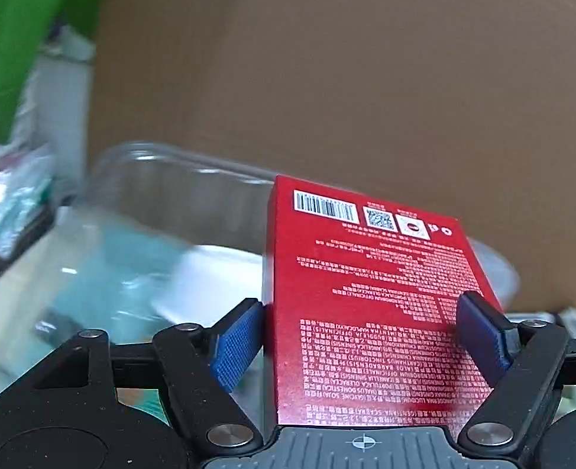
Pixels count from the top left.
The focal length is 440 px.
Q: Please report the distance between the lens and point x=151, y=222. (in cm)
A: Around 42.7 centimetres.
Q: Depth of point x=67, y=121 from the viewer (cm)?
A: Around 43.0 centimetres.
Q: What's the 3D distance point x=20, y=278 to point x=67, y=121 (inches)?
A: Around 7.1 inches.
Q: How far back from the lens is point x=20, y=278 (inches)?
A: Around 13.5 inches.
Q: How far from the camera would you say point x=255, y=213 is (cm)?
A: Around 38.9 centimetres.
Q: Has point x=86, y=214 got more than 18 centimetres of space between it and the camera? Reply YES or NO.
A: YES.
